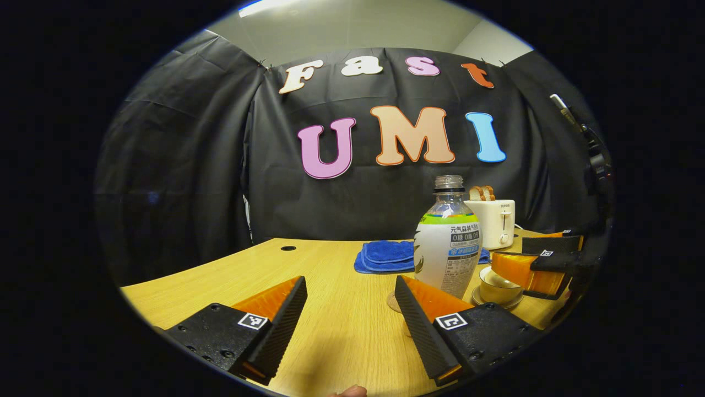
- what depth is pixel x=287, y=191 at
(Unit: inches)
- 29 inches
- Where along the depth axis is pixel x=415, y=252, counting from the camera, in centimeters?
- 14 centimeters
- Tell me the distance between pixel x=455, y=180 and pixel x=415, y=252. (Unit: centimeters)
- 8 centimeters
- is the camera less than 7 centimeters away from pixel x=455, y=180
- nope
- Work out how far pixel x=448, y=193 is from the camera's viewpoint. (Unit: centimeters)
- 13 centimeters
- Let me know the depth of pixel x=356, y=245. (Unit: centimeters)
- 57 centimeters
